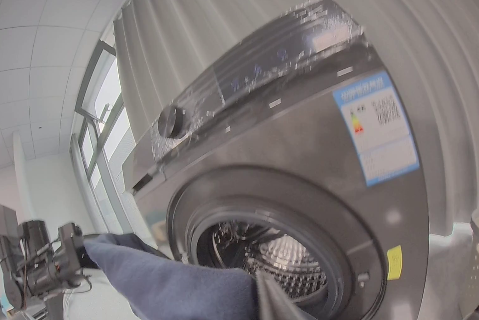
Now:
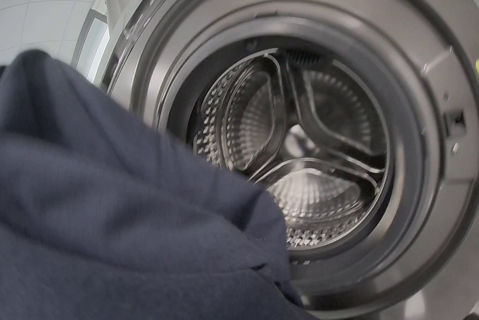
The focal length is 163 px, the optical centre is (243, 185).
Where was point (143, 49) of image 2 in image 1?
[178, 187]
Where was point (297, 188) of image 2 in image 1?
[287, 247]
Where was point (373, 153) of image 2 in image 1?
hidden
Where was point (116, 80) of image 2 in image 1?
[152, 189]
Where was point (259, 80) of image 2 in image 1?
hidden
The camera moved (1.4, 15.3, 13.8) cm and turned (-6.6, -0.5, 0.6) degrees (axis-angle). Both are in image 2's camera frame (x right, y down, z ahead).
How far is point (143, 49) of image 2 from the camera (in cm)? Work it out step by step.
Same point in image 1: (178, 187)
Lens distortion: too large to triangulate
Depth ≈ 15.8 cm
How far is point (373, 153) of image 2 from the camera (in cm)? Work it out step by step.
Same point in image 1: hidden, so can't triangulate
Depth ≈ 33.3 cm
